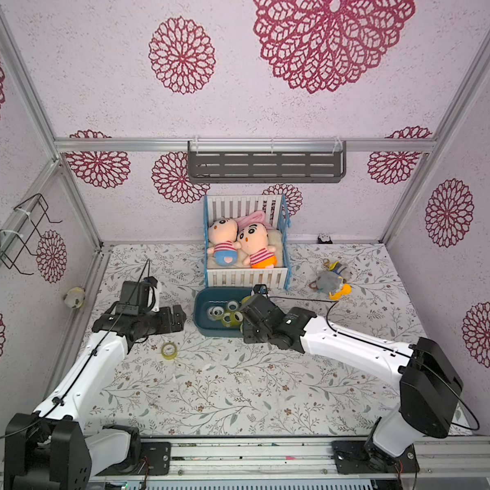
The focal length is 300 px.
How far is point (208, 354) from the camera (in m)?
0.935
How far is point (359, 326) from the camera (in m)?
1.005
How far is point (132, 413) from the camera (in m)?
0.829
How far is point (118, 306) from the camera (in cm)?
65.0
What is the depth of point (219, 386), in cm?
87.8
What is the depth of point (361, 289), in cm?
109.9
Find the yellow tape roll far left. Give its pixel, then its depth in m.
(169, 350), 0.945 m
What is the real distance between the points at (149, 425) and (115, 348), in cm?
38.1
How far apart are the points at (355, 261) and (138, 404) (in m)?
0.917
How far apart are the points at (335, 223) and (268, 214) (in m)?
0.288
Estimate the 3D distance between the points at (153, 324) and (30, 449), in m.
0.327
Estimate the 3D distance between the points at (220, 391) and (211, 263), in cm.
43.2
